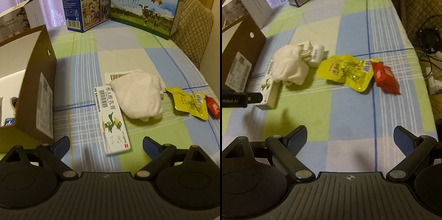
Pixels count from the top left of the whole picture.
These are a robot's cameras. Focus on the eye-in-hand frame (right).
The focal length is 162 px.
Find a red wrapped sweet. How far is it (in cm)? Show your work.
Location: (385, 78)
Edge pixels: (376, 61), (392, 94)
Apparent size = sqrt((392 - 376)**2 + (94 - 61)**2) = 37 px
Physical size ~ 6.1 cm
Depth = focal length * physical size / apparent size = 162 * 6.1 / 37 = 26.7 cm
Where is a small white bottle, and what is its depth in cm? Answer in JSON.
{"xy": [316, 55], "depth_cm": 32.9}
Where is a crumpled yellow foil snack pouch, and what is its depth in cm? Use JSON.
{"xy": [346, 72], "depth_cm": 29.6}
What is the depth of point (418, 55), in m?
0.666
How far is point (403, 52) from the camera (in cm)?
30.8
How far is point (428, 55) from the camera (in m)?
0.653
